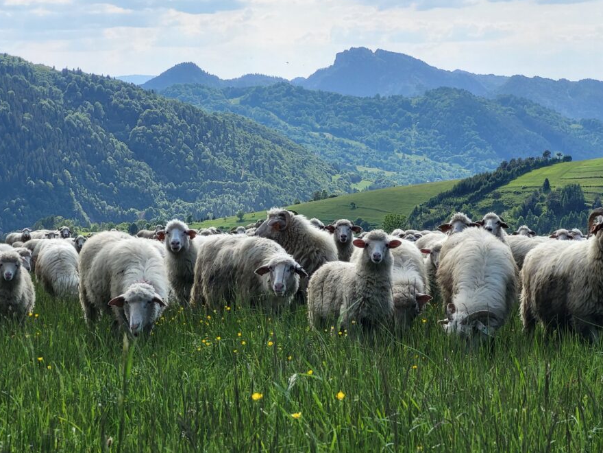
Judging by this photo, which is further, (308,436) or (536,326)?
(536,326)

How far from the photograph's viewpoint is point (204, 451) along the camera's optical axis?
3.25 m

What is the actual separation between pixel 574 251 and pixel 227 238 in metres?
5.51

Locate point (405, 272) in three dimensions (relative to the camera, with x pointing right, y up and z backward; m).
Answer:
(1.47, -0.66, -9.95)

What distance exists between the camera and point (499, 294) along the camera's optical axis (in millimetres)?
8440

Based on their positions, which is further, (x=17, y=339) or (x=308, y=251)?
(x=308, y=251)

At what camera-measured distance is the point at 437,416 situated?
12.0 feet

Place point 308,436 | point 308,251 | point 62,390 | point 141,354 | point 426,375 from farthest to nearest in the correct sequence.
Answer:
1. point 308,251
2. point 141,354
3. point 426,375
4. point 62,390
5. point 308,436

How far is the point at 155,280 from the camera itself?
29.8 feet

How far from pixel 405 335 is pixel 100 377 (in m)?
3.75

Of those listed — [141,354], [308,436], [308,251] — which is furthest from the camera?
[308,251]

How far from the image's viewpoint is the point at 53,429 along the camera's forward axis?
3089 mm

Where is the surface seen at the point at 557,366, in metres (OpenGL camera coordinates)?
(2.00, -1.09, -5.53)

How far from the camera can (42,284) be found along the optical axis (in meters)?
15.1

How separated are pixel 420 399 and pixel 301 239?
26.8 feet

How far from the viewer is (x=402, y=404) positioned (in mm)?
3997

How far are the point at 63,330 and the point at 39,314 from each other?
3.18 meters

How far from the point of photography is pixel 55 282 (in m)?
14.4

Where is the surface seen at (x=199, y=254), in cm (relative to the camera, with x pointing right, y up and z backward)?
(-172, -48, -1173)

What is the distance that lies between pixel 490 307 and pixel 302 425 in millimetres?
5077

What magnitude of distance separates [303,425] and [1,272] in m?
8.43

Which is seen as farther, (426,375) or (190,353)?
(190,353)

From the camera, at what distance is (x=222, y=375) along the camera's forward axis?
5.42 m
